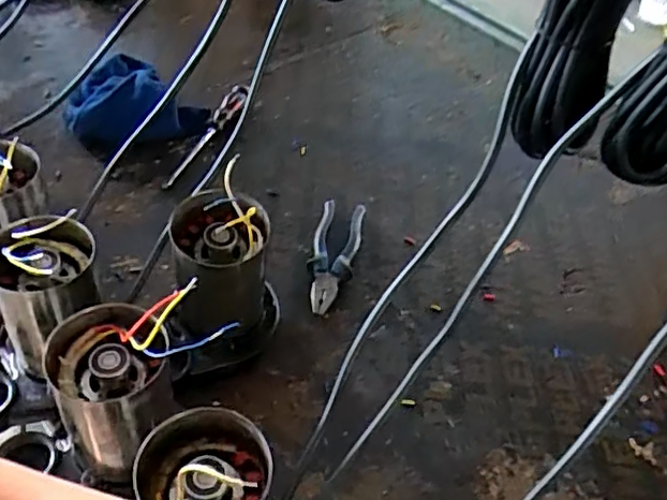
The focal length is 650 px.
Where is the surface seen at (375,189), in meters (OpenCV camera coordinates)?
(0.061, -0.087, 0.926)

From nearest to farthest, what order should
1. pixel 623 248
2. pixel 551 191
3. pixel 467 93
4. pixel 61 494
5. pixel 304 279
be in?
1. pixel 61 494
2. pixel 304 279
3. pixel 623 248
4. pixel 551 191
5. pixel 467 93

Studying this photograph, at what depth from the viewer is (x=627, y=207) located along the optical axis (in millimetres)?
952

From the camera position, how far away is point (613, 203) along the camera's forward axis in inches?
37.74

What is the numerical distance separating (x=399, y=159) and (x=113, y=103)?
1.373 feet

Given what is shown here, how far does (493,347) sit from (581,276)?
7.01 inches

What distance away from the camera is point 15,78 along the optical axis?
1.037m

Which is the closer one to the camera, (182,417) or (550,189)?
(182,417)

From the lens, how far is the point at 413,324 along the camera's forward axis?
2.497 ft

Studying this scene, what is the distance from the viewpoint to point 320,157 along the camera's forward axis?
3.198ft

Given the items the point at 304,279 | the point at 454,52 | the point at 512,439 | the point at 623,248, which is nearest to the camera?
the point at 512,439

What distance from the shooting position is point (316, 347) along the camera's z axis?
727 mm

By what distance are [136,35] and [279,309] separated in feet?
2.130

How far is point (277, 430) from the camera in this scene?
0.646 metres

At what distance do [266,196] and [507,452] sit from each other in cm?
45.8

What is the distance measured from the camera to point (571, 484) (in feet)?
2.110

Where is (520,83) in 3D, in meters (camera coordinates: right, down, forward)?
(0.138, -0.123, 0.476)

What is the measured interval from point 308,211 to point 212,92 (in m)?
0.336

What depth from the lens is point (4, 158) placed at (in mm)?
623

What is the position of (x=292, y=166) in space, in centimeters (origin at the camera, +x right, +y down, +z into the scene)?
(-6.1, -12.3, 95.9)

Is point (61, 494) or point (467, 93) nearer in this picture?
point (61, 494)

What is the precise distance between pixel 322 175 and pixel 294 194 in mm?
61

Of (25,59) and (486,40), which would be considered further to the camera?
(486,40)
